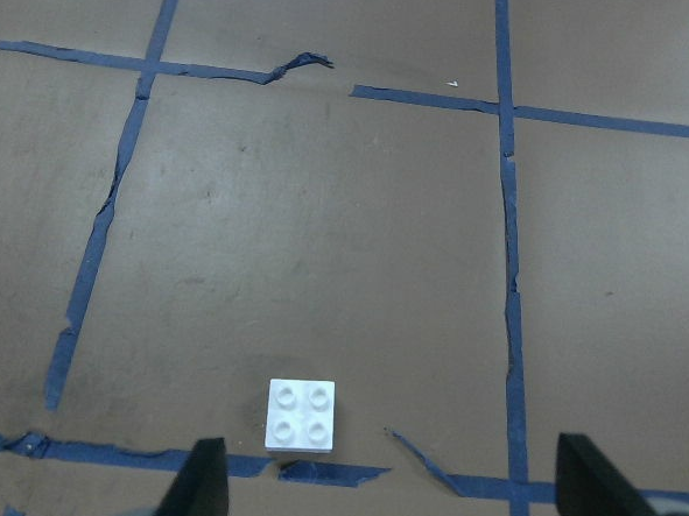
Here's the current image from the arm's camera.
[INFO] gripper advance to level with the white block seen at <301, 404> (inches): 4
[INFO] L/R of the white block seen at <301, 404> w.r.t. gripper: left
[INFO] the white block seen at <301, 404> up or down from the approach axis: down
